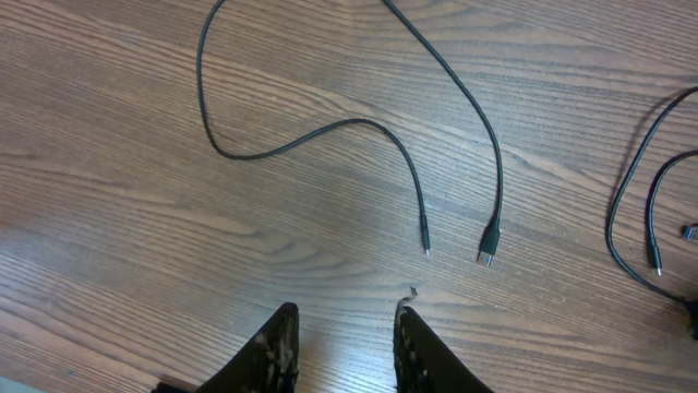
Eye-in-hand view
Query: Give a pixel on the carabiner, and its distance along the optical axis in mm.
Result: Not in frame
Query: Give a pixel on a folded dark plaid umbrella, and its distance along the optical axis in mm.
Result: Not found
Query: What's the camera depth reading for the wooden table at pixel x=130, y=251, in mm? No need to be exact. Leave out the unit.
Result: 393
Query: How far apart are point x=457, y=67 and point x=265, y=197 in real space, point to point, in mm? No need to be exact. Leave out the unit.
Result: 240
